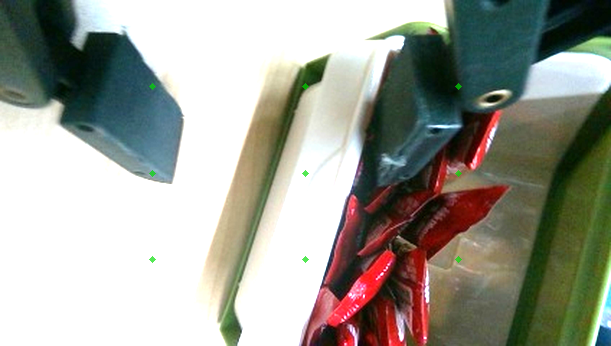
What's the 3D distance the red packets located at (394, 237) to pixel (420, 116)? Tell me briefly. approx 1.6 inches
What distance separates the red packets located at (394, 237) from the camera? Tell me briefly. Somewhere near 3.7 inches.
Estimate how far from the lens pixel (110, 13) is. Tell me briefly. Close to 3.5 inches.
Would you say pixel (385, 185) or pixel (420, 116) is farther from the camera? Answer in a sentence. Pixel (385, 185) is the more distant one.
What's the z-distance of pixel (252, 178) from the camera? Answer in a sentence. The camera is 6.1 inches from pixel (252, 178).
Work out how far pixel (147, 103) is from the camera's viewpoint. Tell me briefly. Estimated at 3.1 inches.
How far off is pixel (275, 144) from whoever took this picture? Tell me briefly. Roughly 6.4 inches from the viewpoint.
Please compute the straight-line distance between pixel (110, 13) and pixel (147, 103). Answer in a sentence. It's about 1.3 inches.
